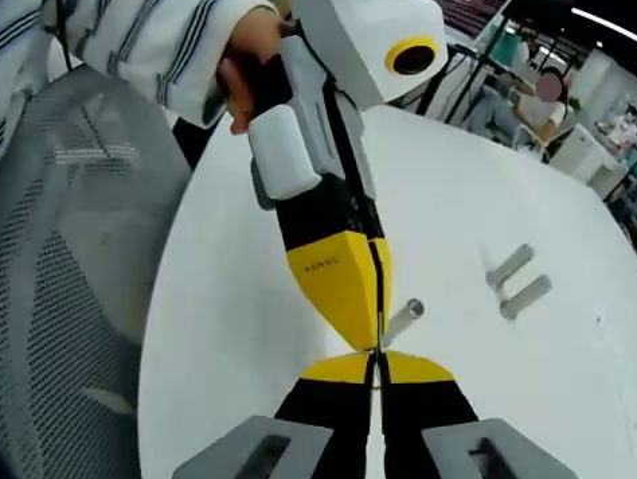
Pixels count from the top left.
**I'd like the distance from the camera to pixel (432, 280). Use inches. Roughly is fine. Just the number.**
11

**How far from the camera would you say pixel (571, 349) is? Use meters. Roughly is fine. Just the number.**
0.24

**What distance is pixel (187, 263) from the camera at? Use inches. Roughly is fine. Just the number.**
9

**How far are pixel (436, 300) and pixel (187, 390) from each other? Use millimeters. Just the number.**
232

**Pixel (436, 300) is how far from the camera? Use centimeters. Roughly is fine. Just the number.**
26

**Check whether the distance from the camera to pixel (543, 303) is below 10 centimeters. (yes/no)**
no

